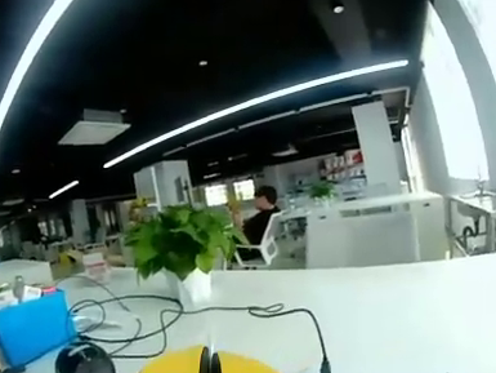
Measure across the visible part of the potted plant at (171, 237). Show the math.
True size ≈ 24.3 cm
Edge pixels: (145, 220), (213, 266)
Size in pixels = √((213 − 145)² + (266 − 220)²) = 82 px
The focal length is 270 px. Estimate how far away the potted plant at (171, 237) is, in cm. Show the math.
Depth = focal length × true size ÷ size in pixels = 270 × 24.3 ÷ 82 = 80.0 cm
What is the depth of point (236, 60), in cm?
286.5
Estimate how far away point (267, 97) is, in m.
3.782
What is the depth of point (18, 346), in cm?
46.5
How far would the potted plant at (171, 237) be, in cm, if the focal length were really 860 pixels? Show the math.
Depth = focal length × true size ÷ size in pixels = 860 × 24.3 ÷ 82 = 254.9 cm
